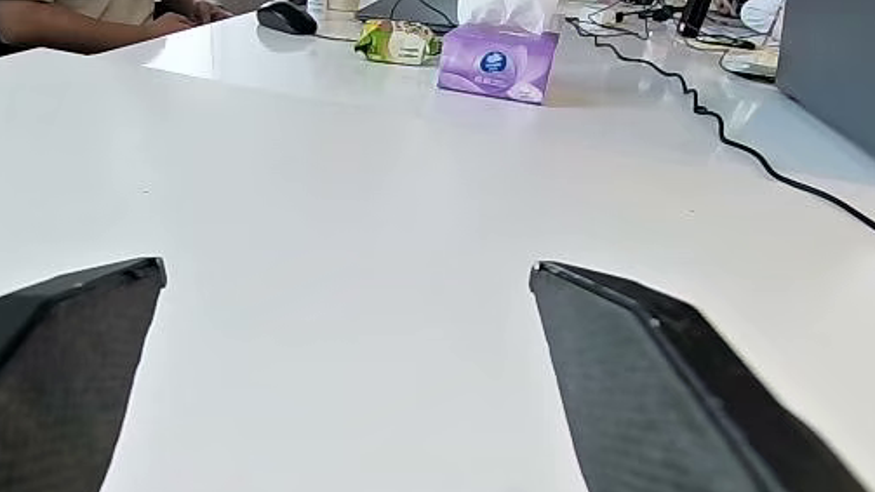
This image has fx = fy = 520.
Input: The purple tissue box located at (493, 61) — how long is it? Round it.
Output: 12 centimeters
